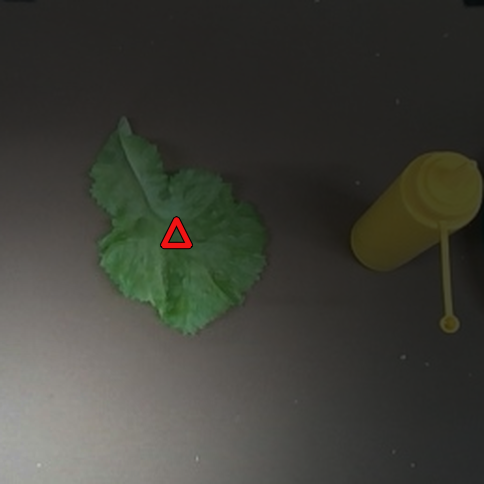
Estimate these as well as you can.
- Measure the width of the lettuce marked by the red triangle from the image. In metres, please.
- About 0.145 m.
